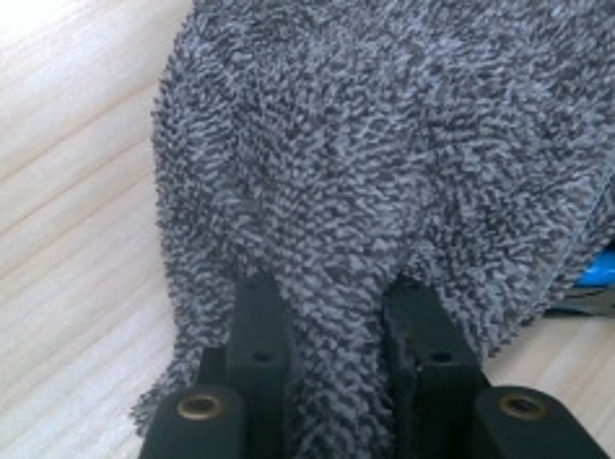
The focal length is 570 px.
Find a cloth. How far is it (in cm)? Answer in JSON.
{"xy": [424, 138], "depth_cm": 11.0}
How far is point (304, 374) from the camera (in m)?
0.090
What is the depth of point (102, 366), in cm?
14.0
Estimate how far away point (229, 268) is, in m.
0.102
